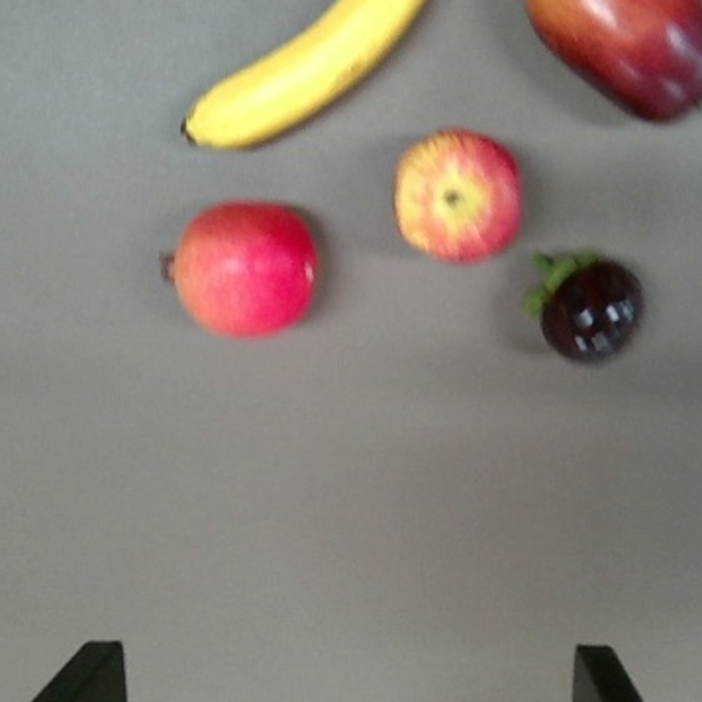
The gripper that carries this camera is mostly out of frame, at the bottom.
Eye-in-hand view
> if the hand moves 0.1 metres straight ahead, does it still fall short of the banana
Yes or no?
yes
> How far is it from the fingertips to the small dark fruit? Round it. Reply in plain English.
That's about 0.30 metres.
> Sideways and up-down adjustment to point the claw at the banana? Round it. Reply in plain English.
Correction is 0.03 metres to the left and 0.21 metres up.
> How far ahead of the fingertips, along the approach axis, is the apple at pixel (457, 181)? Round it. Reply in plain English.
0.24 metres forward.
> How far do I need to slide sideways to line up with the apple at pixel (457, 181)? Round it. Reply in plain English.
Best guess: 0.04 metres to the right.
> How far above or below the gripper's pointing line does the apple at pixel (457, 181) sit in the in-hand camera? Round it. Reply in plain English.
Around 0.15 metres up, I think.
